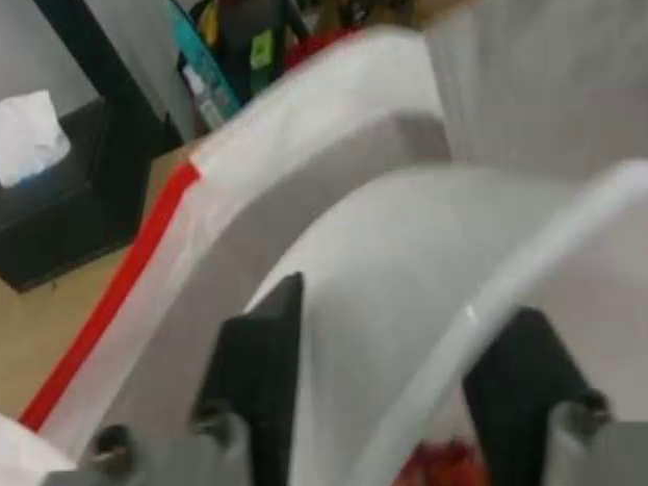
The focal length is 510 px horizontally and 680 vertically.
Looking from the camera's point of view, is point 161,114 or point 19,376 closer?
point 19,376

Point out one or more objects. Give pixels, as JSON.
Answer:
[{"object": "white bowl", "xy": [564, 306]}]

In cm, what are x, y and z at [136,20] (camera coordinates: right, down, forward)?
(-35.6, -31.6, 97.7)

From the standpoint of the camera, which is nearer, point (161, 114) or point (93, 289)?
point (93, 289)

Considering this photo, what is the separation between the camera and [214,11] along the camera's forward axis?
43.70 inches

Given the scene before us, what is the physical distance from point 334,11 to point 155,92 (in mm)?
808

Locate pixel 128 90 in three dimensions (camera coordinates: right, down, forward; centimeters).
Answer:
(-31.1, -18.1, 81.6)

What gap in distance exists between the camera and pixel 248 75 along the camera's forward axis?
1.041 meters

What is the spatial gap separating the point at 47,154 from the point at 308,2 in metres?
1.210

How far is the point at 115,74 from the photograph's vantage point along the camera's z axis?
786 millimetres

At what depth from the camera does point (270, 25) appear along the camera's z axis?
1.075 metres

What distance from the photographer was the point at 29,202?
0.626 metres

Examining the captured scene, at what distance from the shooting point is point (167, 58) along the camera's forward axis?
105.1cm

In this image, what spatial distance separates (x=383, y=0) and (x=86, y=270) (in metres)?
1.340

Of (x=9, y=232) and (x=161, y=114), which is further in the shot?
(x=161, y=114)

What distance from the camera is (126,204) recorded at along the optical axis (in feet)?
2.134

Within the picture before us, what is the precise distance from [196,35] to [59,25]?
0.831ft

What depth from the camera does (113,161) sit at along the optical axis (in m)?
0.639
